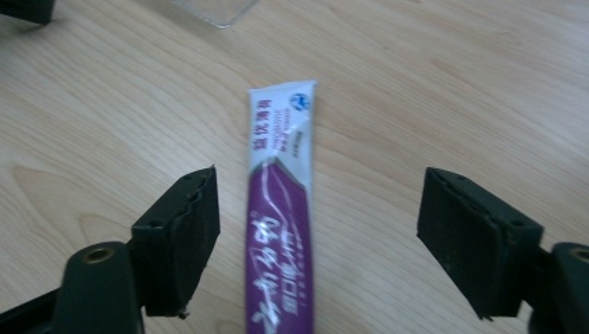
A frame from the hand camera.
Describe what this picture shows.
A slim purple and white tube or packet with Asian-script printing lies on a light wood-grain surface between two black gripper fingers, with part of a clear plastic object at the top edge.

From this vantage point, how far off is the tube at (281, 223), in m? Just the number.
0.150

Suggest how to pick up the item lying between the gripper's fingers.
Grip it gently across its narrow width.

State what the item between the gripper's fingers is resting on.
The purple and white packet is lying on a light wood-grain surface.

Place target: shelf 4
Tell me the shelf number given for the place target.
The place target is shelf 4.

